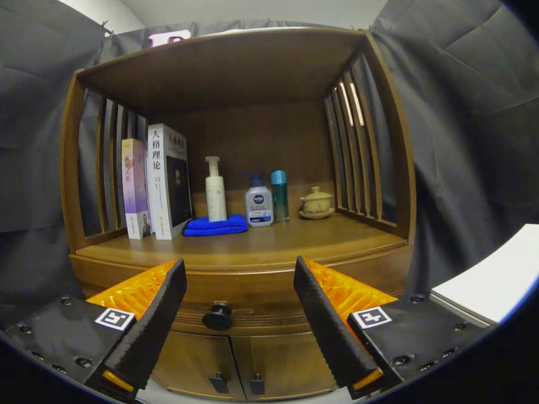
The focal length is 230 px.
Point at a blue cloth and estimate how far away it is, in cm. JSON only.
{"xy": [199, 228], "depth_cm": 45.2}
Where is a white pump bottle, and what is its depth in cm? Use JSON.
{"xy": [214, 189], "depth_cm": 51.7}
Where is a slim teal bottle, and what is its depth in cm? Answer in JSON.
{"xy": [280, 178], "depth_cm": 51.2}
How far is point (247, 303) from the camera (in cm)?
25.4
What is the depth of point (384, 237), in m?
0.293
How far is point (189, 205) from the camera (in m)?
0.565
